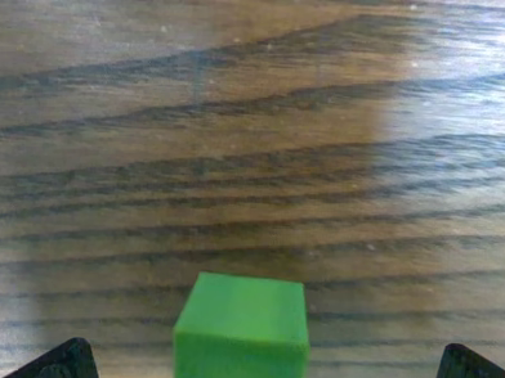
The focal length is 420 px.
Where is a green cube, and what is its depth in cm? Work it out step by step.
Pixel: (238, 356)
Endpoints: (173, 350), (305, 364)
Span in the image = √((305 − 173)² + (364 − 350)²) = 133 px
True span ≈ 2.6 cm
Depth = focal length × true span / span in the image = 420 × 2.6 / 133 = 8.2 cm
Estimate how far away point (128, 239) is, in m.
0.102
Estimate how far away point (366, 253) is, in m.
0.100
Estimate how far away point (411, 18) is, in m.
0.083
